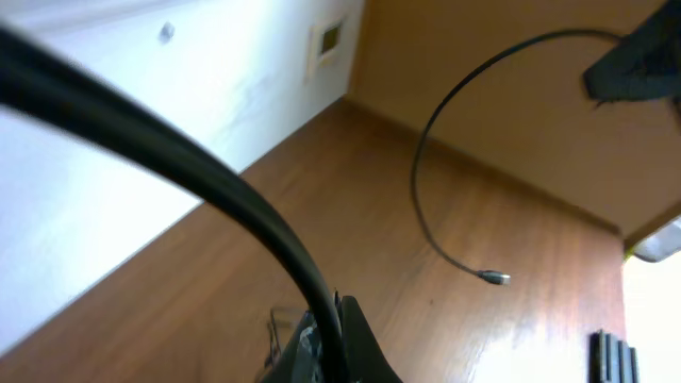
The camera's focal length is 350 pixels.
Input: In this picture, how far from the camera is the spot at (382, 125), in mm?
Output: around 977 millimetres
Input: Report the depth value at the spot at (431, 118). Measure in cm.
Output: around 94.2 centimetres
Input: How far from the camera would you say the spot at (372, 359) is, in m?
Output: around 0.062 metres
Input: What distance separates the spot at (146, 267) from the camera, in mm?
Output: around 565 millimetres
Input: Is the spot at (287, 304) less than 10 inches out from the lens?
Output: no
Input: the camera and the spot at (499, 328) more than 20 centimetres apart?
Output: yes
